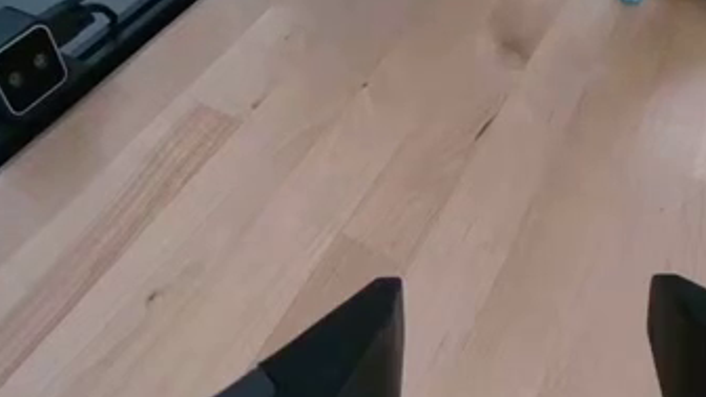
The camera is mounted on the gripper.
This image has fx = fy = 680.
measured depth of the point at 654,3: 562 mm
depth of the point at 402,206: 424 mm
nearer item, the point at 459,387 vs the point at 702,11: the point at 459,387
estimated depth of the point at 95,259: 396 mm
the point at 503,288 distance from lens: 394 mm
